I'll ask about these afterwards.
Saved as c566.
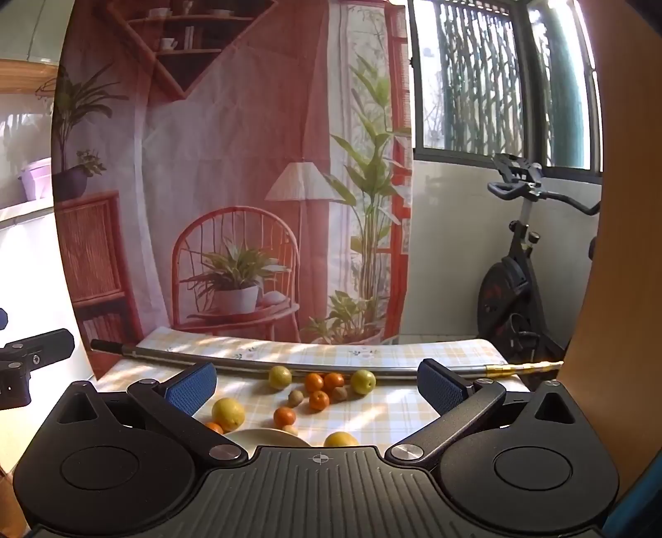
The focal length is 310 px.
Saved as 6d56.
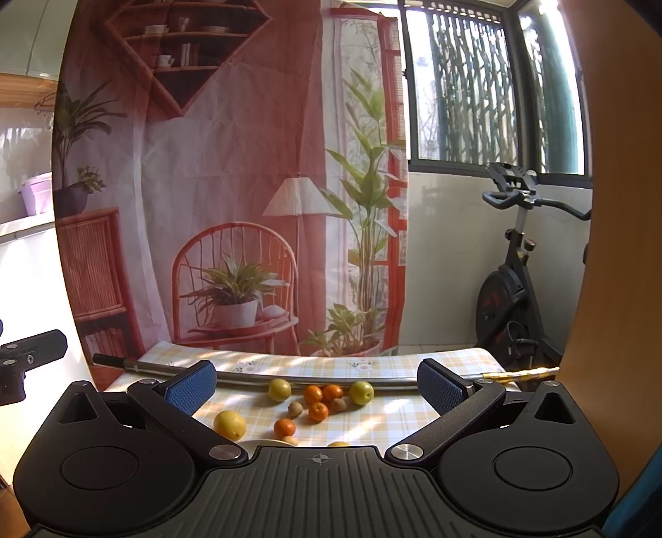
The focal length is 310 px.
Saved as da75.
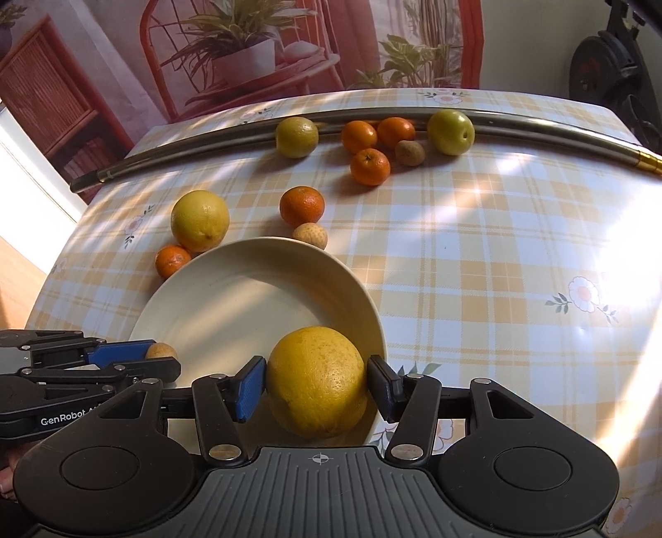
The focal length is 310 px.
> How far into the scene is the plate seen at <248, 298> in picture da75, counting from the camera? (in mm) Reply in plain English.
Looks like 238 millimetres.
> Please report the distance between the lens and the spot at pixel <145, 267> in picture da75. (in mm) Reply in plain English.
About 298 millimetres from the camera.
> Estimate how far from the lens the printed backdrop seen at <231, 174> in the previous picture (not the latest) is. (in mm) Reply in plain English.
The printed backdrop seen at <231, 174> in the previous picture (not the latest) sits about 840 millimetres away.
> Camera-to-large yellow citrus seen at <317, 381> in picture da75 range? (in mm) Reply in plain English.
I'd estimate 122 millimetres.
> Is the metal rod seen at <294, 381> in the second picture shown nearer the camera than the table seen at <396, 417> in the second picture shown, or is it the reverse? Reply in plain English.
The table.
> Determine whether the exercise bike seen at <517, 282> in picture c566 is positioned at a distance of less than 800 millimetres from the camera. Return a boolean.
False
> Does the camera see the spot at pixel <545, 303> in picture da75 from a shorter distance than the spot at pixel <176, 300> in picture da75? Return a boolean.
True
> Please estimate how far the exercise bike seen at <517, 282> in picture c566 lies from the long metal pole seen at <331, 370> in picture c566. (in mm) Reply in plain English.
Approximately 985 millimetres.
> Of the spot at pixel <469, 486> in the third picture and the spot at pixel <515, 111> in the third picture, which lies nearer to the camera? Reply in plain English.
That would be the spot at pixel <469, 486> in the third picture.
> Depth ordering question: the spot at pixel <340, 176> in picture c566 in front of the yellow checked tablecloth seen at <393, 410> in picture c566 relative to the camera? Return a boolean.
False
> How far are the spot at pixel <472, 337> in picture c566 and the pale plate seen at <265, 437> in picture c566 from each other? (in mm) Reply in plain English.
Around 1580 millimetres, point to point.
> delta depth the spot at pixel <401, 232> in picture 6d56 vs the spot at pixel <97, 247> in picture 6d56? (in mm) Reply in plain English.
Looks like 516 millimetres.
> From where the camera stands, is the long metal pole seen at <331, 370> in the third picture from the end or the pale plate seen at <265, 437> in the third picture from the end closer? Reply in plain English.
The pale plate is nearer.
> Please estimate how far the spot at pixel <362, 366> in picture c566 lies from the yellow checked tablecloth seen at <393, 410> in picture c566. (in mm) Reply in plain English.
156 millimetres or so.
